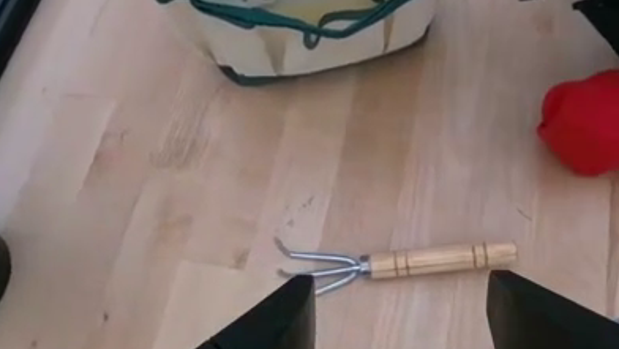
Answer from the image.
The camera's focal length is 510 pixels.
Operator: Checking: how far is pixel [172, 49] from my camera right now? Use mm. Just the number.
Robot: 432
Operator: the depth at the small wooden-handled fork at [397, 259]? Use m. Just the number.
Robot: 0.325
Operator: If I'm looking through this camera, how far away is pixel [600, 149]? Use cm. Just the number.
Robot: 30.4
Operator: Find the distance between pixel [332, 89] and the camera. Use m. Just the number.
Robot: 0.392
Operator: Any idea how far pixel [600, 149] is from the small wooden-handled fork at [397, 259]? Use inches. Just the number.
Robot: 5.7
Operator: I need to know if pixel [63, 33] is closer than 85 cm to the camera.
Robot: yes
